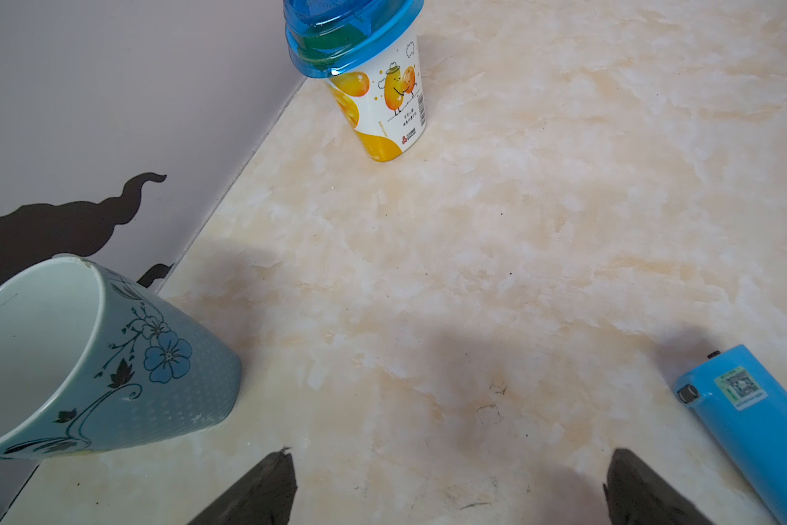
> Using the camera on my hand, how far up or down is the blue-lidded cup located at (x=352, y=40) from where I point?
Approximately 0.123 meters up.
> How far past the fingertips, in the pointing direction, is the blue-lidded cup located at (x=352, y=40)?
Looks like 0.185 meters.
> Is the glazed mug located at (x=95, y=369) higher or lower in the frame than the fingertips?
In the frame, the glazed mug located at (x=95, y=369) appears higher than the fingertips.
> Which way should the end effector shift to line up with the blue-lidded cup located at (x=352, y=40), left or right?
Left, that's it.
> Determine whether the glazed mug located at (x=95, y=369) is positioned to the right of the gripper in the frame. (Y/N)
N
